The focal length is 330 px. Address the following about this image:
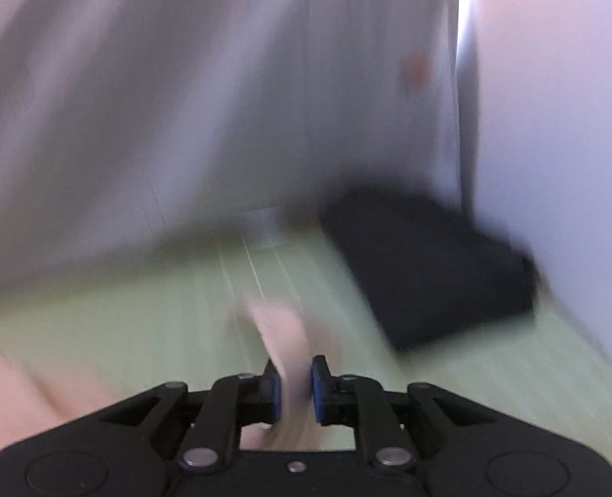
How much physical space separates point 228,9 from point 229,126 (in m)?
0.168

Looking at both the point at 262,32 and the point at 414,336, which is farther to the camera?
the point at 262,32

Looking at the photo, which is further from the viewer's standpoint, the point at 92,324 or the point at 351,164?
the point at 351,164

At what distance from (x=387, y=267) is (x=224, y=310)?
19.9 cm

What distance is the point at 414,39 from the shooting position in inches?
16.31

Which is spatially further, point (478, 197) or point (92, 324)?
point (478, 197)

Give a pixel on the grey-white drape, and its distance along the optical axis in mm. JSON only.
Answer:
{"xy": [160, 107], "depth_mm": 378}

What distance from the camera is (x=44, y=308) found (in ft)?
1.265

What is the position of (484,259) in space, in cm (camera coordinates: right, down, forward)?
(20.0, 0.9, 32.8)

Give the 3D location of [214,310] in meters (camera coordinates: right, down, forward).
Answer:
(-0.112, 0.074, 0.384)

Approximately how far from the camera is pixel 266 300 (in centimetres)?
39.6

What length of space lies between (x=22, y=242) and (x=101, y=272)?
6.17 inches

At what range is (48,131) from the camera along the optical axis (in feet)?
1.084

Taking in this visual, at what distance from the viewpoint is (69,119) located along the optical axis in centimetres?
33.8

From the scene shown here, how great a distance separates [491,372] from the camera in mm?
278

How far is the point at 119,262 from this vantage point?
0.490 m

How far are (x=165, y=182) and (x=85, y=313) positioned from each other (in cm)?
21.8

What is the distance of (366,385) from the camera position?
8.8cm
